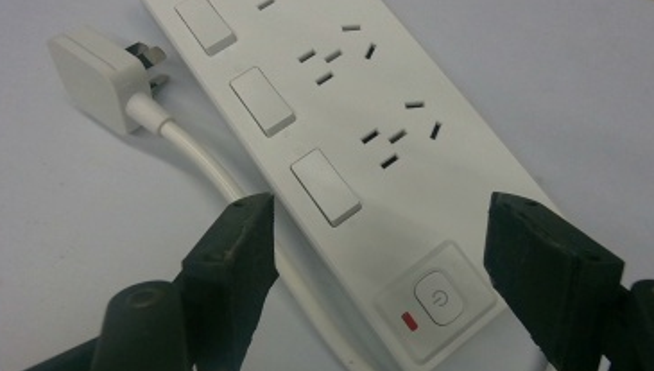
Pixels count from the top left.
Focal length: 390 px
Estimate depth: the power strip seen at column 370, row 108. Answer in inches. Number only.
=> 6.2
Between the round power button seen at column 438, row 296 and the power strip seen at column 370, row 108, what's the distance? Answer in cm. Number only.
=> 7.7
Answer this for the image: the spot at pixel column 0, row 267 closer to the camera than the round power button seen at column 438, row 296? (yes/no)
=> No.
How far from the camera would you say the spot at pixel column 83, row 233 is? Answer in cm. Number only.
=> 17.2
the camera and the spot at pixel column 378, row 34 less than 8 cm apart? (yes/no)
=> No.
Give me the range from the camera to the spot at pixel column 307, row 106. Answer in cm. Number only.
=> 15.9
